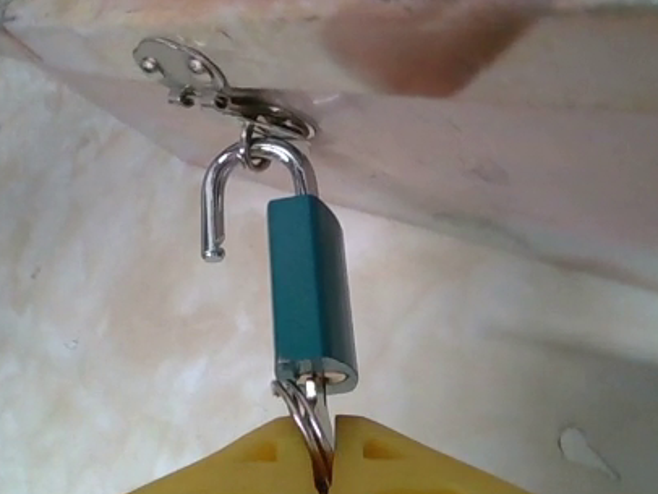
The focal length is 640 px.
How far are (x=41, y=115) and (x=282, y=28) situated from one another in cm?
31.0

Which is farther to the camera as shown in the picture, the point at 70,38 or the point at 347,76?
the point at 70,38

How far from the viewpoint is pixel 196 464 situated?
7.8 centimetres

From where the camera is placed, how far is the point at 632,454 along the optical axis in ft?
0.366

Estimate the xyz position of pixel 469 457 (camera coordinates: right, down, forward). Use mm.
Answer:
(28, 41, 128)

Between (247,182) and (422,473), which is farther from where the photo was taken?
(247,182)

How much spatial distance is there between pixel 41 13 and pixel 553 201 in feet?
0.362

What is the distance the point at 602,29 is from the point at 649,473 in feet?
0.279

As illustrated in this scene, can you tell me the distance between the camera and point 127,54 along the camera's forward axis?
0.115 m

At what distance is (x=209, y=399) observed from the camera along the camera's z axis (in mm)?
178

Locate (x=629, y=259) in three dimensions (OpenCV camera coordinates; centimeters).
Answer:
(5.1, 0.2, 10.9)

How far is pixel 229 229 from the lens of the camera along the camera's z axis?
0.665ft

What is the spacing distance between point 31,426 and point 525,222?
19.1 cm

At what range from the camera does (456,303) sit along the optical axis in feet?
0.472

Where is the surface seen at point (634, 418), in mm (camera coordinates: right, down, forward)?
(53, 30, 113)

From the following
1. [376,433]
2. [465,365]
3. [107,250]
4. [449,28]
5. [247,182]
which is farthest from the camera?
[107,250]

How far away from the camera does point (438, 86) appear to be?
0.074 meters

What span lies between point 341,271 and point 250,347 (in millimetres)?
88

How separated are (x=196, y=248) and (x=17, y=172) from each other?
0.580 ft

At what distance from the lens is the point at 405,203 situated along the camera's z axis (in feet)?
0.467

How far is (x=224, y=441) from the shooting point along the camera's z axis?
168 millimetres

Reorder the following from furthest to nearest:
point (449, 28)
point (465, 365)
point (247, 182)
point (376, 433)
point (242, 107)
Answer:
point (247, 182) > point (465, 365) > point (242, 107) > point (376, 433) > point (449, 28)
